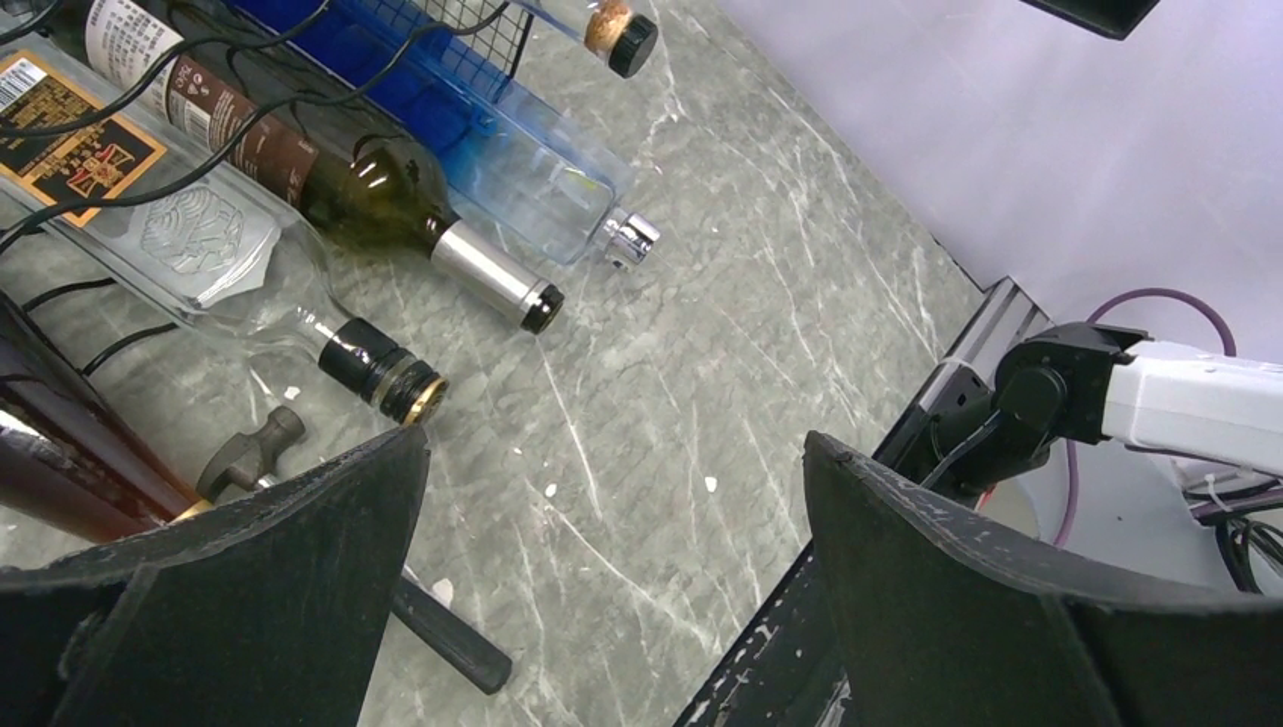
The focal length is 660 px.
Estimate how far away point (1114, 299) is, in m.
0.652
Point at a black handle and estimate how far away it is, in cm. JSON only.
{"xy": [439, 627], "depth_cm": 29.8}
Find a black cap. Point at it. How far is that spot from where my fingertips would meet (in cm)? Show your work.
Where the fingertips would meet: at (612, 444), depth ≈ 14.9 cm
Black cap: at (545, 309), depth ≈ 34.0 cm
Forward = object depth - fingertip depth = 34.0 - 14.9 = 19.1 cm
Right of the fingertips ≈ -4.3 cm
Down from the fingertips ≈ -4.7 cm
Straight-line distance = √(forward² + right² + down²) = √(19.1² + (-4.3)² + (-4.7)²) = 20.1 cm
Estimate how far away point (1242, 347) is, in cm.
60.6
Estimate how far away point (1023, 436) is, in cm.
44.0
